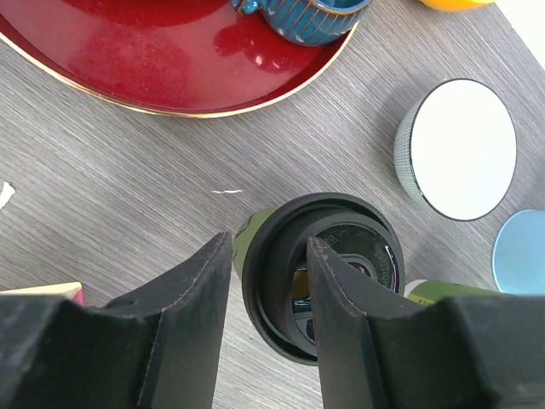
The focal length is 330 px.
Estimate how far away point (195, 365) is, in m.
0.08
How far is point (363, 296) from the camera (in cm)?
8.0
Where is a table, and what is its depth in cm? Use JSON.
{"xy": [128, 180], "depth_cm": 23.7}
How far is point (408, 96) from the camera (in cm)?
31.2
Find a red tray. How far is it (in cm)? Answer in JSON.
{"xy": [170, 68], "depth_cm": 24.0}
